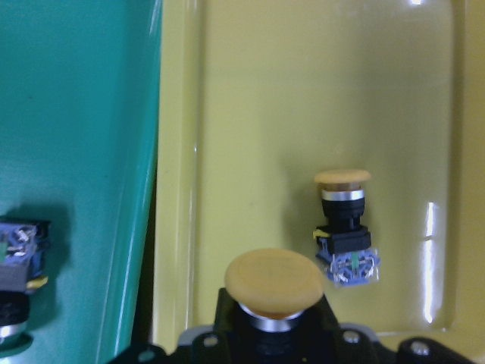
Check whether the yellow button at (x=276, y=282) measures more than 0.7in from side to side. (Y/N)
Y
